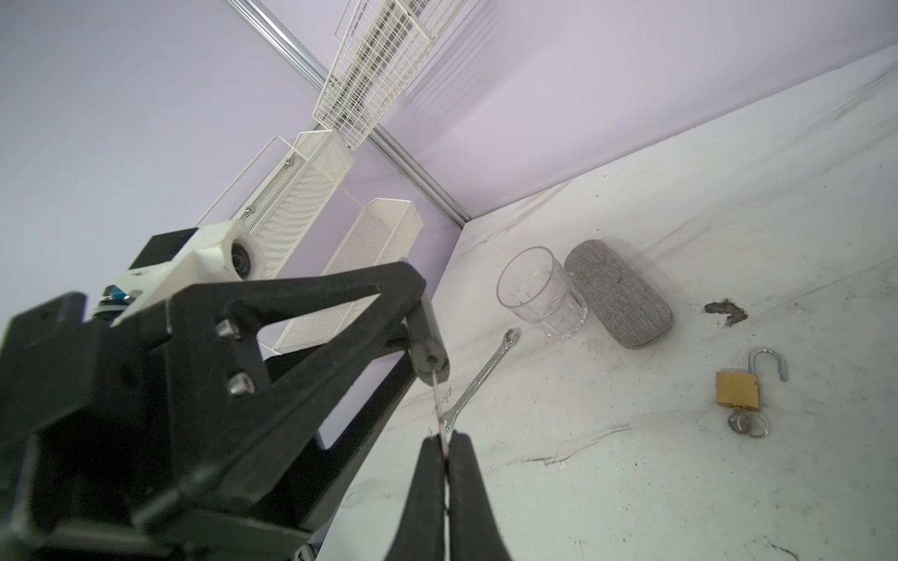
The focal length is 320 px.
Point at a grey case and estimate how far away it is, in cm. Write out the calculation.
Pixel: (625, 302)
Edges: (595, 314), (637, 274)
Size in the image = √((637 - 595)² + (314 - 274)²) = 58 px
True size ≈ 5.9 cm
Depth = focal length × true size / size in the image = 320 × 5.9 / 58 = 32.6 cm
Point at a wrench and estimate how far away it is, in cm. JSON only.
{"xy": [512, 334], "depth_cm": 46.7}
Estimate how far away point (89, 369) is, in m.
0.070
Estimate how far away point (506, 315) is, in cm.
50.4
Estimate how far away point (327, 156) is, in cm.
51.8
